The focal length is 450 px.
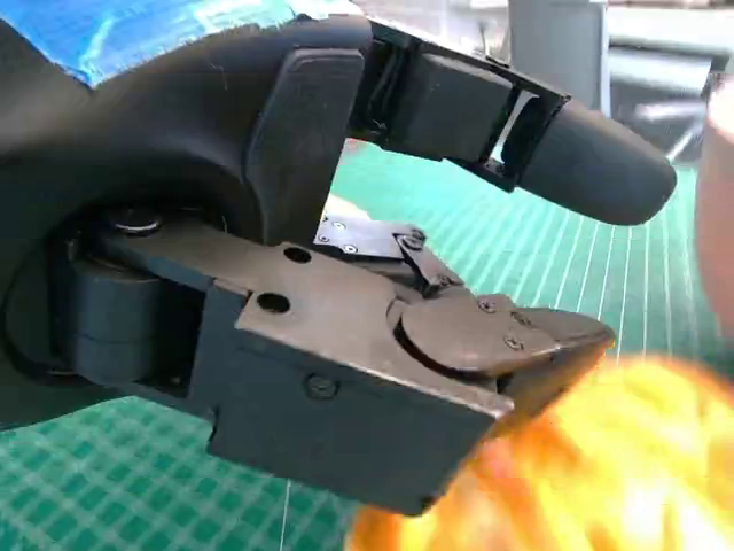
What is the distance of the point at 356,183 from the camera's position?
0.352m

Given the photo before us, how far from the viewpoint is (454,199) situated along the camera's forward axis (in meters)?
0.326

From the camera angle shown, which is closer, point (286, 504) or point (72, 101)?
point (72, 101)

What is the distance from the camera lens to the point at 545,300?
0.734 feet

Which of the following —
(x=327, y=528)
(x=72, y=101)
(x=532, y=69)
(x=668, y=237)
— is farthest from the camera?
(x=532, y=69)

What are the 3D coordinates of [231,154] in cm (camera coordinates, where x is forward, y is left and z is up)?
(6.3, 1.9, 1.7)

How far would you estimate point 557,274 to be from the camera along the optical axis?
9.55 inches

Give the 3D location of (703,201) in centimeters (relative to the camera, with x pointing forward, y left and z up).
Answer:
(14.2, -10.8, 2.5)

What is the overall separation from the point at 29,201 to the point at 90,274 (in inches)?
0.40

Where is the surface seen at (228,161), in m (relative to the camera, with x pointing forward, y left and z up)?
(0.064, 0.019, 0.017)

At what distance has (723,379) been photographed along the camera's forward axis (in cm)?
17.7

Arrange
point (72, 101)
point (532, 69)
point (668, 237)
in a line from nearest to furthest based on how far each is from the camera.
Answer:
point (72, 101)
point (668, 237)
point (532, 69)

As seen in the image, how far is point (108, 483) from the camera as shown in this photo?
145mm

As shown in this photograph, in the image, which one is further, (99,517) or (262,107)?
(99,517)

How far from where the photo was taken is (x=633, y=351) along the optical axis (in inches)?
7.54

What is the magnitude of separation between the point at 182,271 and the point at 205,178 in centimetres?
1.5

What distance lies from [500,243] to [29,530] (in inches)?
9.75

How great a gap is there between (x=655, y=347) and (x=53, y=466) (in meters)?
0.238

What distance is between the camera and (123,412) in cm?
16.9

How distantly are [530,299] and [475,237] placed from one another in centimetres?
6.7

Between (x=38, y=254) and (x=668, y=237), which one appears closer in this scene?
(x=38, y=254)

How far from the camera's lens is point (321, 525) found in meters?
0.134

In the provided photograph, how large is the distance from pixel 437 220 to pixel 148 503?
224mm
